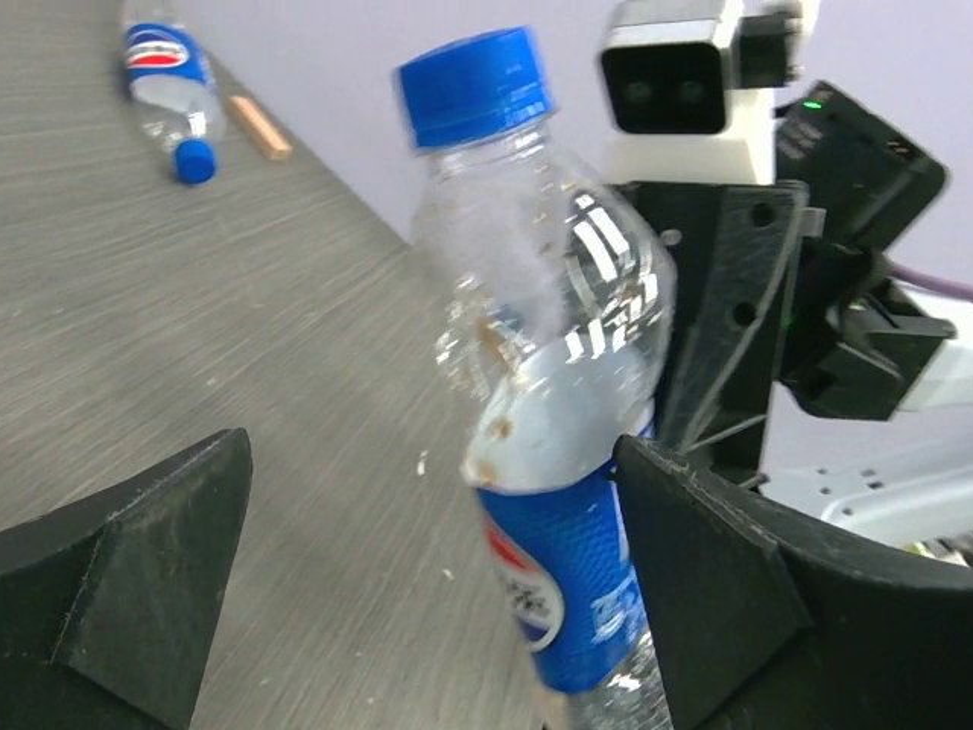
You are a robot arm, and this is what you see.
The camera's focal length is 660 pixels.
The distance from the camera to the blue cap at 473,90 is 12.9 centimeters.
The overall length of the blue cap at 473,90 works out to 2.9 centimeters.
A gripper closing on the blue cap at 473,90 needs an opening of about 1.8 centimeters.
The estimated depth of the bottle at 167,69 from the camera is 54.9 centimeters.
